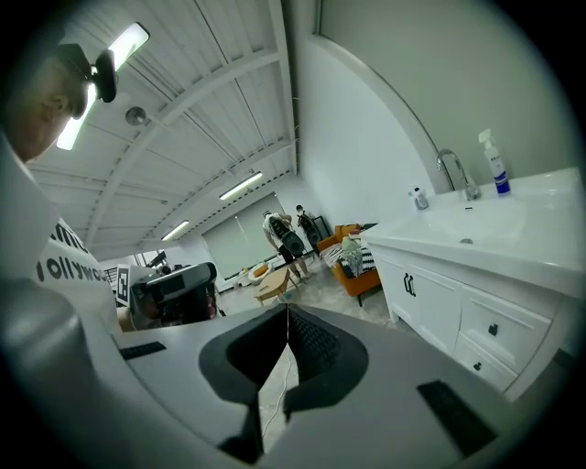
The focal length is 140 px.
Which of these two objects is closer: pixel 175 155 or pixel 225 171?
pixel 175 155

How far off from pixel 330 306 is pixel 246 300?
7.399 feet

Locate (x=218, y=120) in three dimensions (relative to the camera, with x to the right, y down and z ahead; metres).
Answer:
(-1.037, -1.639, 1.485)

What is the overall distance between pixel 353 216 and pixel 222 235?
4143mm

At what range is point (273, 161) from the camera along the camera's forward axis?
3.37m

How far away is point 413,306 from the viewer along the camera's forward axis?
551 millimetres

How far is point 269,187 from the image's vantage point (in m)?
4.37

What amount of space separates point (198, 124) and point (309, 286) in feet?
10.00

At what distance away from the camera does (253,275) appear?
4215 millimetres

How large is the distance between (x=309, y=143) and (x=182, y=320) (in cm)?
277.5

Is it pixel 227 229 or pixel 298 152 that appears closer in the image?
pixel 298 152

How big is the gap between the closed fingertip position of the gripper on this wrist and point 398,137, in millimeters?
1113

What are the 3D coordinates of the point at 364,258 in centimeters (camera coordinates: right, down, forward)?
(67.1, 20.9, 117.6)

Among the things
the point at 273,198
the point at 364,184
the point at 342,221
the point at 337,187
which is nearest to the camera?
the point at 364,184

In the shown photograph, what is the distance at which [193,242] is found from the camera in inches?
173.68

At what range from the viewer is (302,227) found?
3589mm

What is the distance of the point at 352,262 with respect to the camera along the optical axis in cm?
120.1

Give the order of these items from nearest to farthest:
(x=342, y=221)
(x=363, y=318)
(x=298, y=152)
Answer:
(x=363, y=318)
(x=342, y=221)
(x=298, y=152)

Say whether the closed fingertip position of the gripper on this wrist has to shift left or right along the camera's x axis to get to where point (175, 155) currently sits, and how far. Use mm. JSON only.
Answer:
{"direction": "left", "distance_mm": 1805}

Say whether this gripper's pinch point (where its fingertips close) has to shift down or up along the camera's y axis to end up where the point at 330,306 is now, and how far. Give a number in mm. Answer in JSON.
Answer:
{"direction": "down", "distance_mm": 795}

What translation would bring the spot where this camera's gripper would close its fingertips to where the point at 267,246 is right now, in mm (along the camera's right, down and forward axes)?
(-782, 305, 4415)

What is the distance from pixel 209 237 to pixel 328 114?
15.839 feet

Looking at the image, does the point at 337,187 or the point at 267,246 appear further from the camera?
the point at 267,246

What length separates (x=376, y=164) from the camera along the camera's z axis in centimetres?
99.8

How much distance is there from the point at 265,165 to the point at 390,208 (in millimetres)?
3190

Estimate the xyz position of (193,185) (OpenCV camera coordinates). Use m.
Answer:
(-2.159, -1.116, 2.582)

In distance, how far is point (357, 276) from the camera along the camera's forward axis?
1.18 m
